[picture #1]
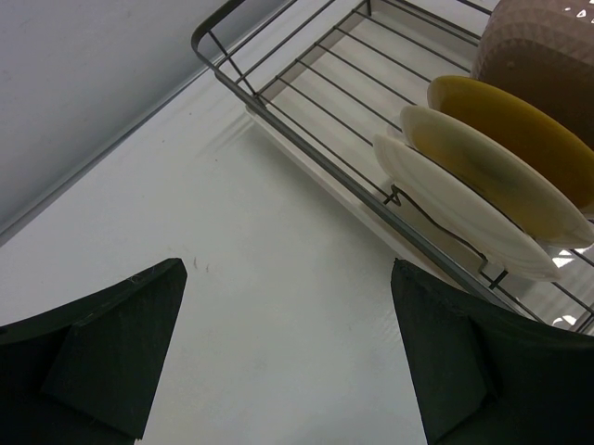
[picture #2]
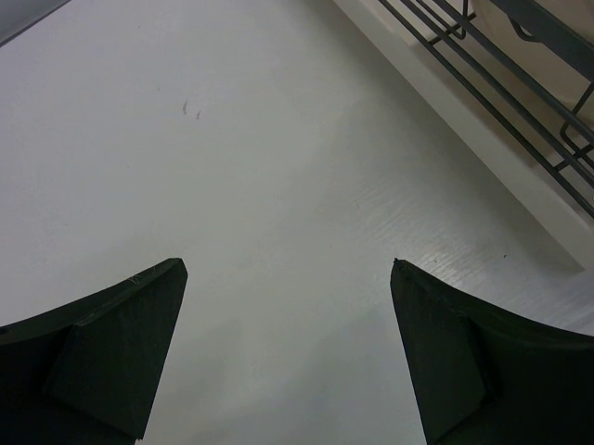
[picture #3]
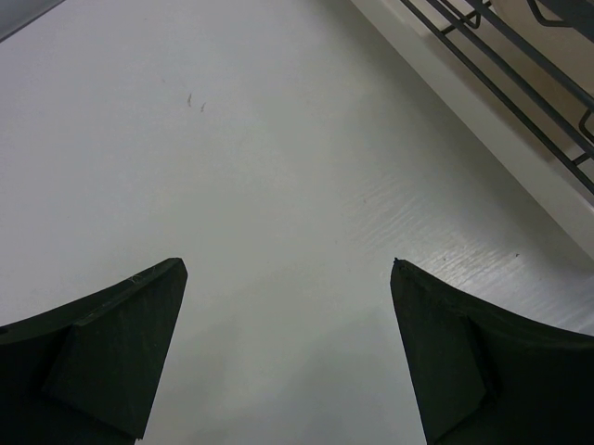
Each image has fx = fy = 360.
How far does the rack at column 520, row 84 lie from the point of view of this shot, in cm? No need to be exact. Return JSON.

{"value_cm": 18}

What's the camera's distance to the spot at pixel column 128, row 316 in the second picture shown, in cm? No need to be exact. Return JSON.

{"value_cm": 10}

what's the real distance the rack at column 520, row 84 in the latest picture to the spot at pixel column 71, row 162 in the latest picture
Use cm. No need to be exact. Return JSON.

{"value_cm": 35}

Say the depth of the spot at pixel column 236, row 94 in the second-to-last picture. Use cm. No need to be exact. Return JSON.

{"value_cm": 31}

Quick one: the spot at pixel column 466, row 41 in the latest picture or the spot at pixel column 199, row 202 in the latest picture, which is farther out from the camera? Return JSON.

{"value": "spot at pixel column 199, row 202 in the latest picture"}

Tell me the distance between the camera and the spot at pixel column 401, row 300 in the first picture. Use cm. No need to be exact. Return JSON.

{"value_cm": 14}

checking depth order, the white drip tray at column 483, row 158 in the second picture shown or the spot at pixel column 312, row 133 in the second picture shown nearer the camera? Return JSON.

{"value": "white drip tray at column 483, row 158 in the second picture shown"}

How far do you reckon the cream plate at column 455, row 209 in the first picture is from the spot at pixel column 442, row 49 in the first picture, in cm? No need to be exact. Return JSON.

{"value_cm": 28}

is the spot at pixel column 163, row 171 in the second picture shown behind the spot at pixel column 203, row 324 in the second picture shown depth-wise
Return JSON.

{"value": true}

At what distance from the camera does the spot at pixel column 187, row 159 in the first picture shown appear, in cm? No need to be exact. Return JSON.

{"value_cm": 46}

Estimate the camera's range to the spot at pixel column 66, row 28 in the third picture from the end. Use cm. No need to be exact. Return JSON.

{"value_cm": 42}

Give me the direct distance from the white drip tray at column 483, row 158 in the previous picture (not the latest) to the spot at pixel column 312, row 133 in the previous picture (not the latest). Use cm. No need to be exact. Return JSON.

{"value_cm": 13}

